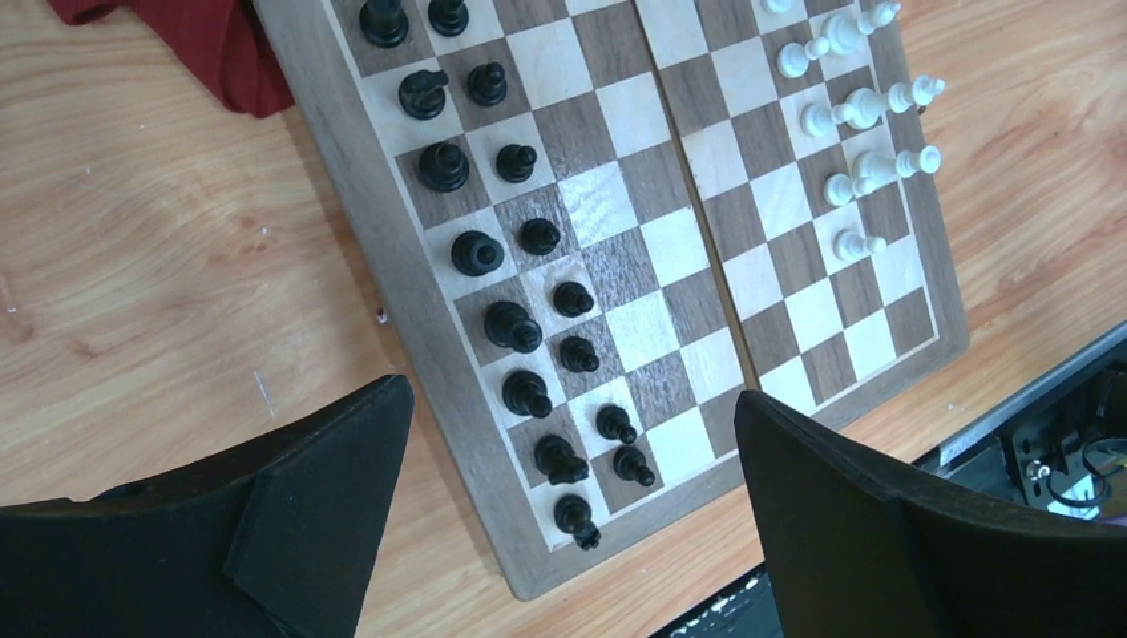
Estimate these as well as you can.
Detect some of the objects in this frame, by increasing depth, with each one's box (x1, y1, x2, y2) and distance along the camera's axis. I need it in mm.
- black chess piece: [397, 70, 449, 121]; 203 mm
- black chess piece: [419, 142, 469, 193]; 204 mm
- dark red cloth: [48, 0, 294, 117]; 206 mm
- black chess piece: [451, 231, 504, 276]; 212 mm
- black chess piece: [466, 62, 508, 106]; 219 mm
- black chess piece: [496, 144, 538, 183]; 224 mm
- black chess piece: [484, 302, 542, 354]; 227 mm
- black chess piece: [518, 218, 562, 255]; 232 mm
- black chess piece: [553, 282, 594, 318]; 239 mm
- black chess piece: [502, 370, 552, 419]; 240 mm
- black chess piece: [560, 336, 601, 373]; 245 mm
- black chess piece: [534, 435, 589, 485]; 246 mm
- wooden chessboard: [258, 0, 966, 599]; 252 mm
- black chess piece: [595, 405, 637, 445]; 254 mm
- black chess piece: [554, 494, 601, 550]; 257 mm
- black chess piece: [613, 445, 657, 488]; 264 mm
- white chess piece: [777, 37, 829, 78]; 267 mm
- white chess piece: [833, 230, 888, 262]; 288 mm

